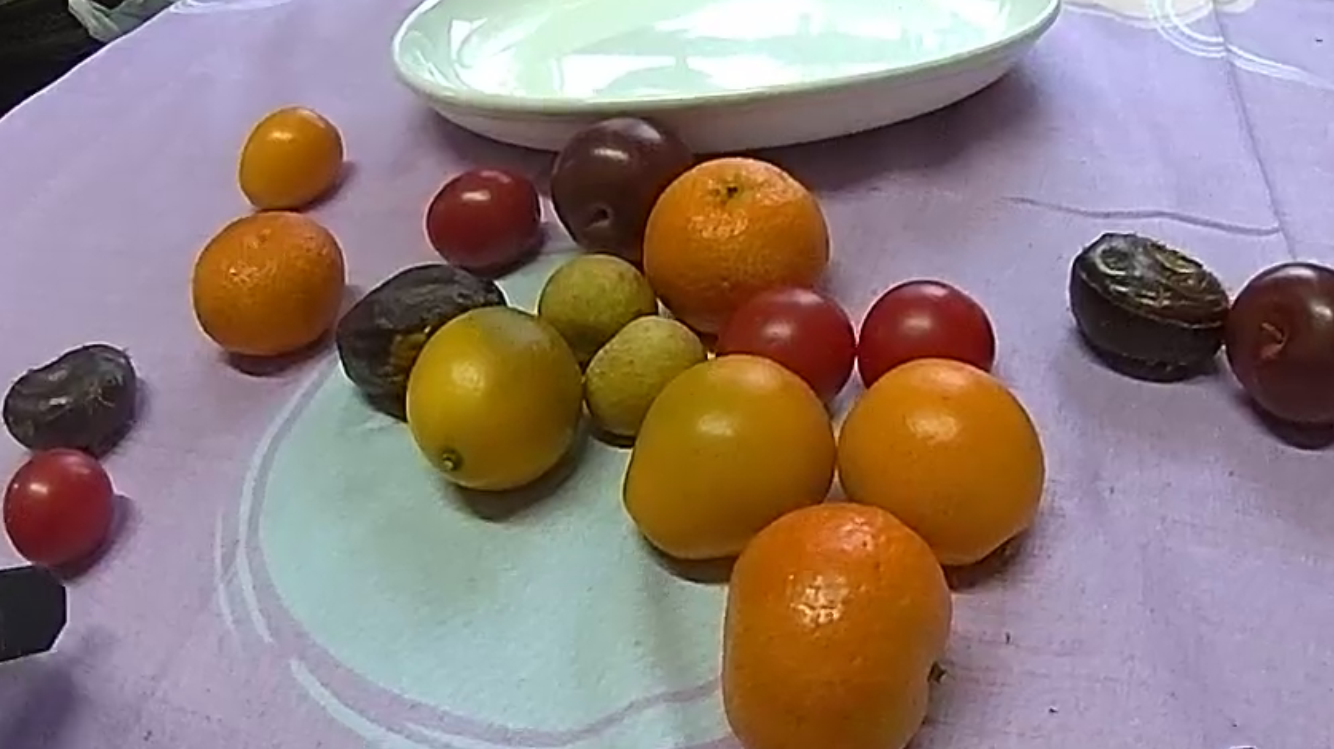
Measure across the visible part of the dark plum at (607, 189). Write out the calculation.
Real size ~ 3.7 cm
Opposite edges: (577, 243), (645, 123)
Size in pixels = sqrt((645 - 577)**2 + (243 - 123)**2) = 138 px
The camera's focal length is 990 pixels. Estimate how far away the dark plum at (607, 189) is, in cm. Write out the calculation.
Distance = focal length * real size / size in pixels = 990 * 3.7 / 138 = 26.5 cm
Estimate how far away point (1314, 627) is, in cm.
17.3
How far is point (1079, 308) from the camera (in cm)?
23.1
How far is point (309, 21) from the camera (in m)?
0.44
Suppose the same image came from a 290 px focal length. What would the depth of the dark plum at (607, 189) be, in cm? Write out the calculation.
Distance = focal length * real size / size in pixels = 290 * 3.7 / 138 = 7.8 cm
